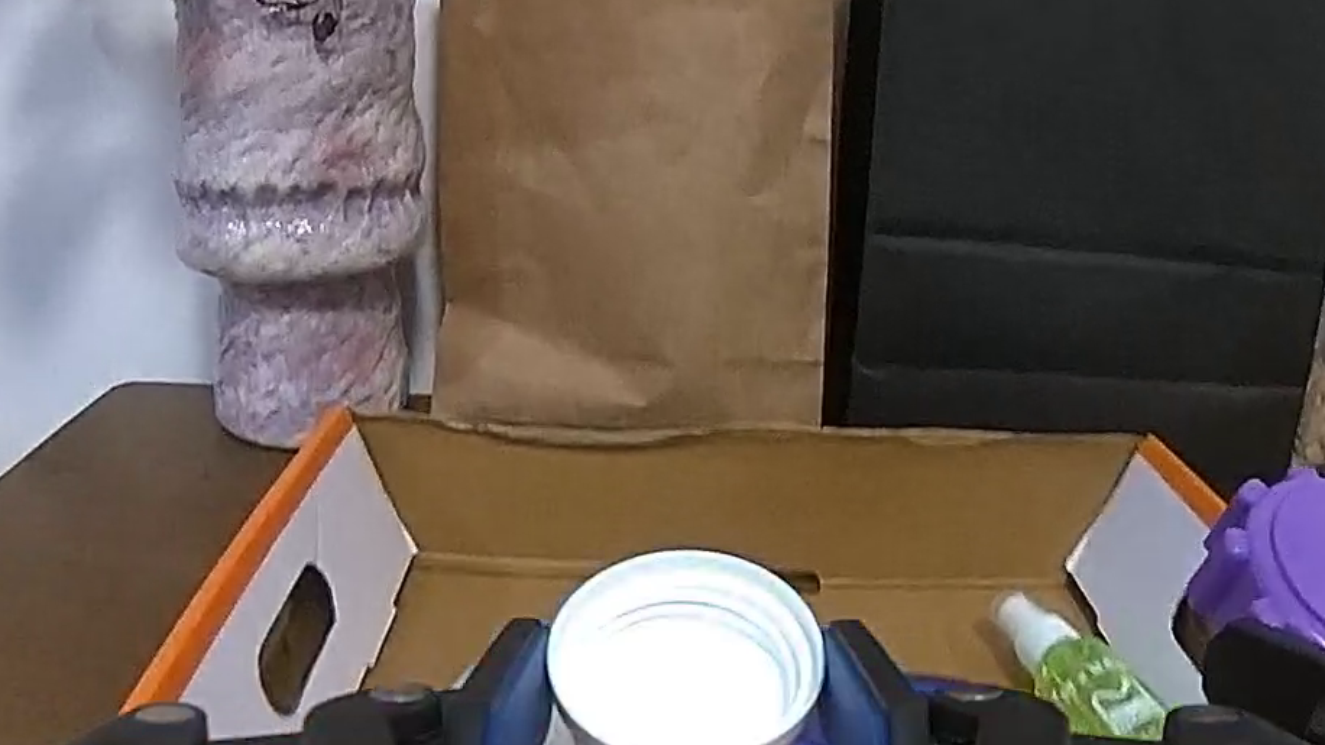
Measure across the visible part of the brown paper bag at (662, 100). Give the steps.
Actual size ≈ 20.8 cm
Endpoints: (439, 93), (830, 107)
Apparent size = √((830 - 439)² + (107 - 93)²) = 391 px
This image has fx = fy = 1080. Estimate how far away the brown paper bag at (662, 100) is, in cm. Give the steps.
Distance = focal length · actual size / apparent size = 1080 · 20.8 / 391 = 57.5 cm
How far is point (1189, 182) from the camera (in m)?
0.491
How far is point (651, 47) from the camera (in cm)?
52.7
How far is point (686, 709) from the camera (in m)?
0.141
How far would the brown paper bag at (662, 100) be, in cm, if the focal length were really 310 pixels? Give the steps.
Distance = focal length · actual size / apparent size = 310 · 20.8 / 391 = 16.5 cm
